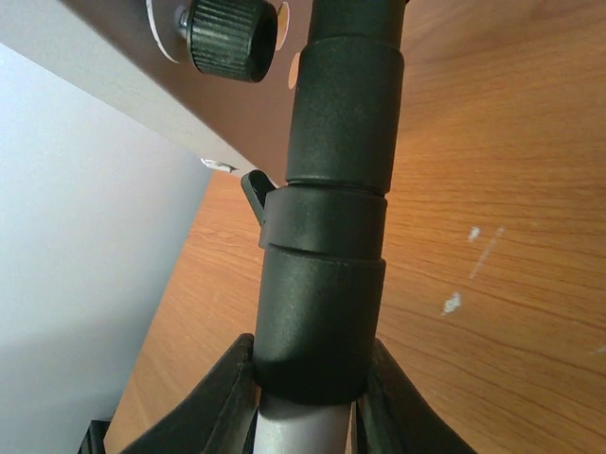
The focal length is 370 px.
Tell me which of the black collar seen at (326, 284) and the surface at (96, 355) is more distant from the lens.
The surface at (96, 355)
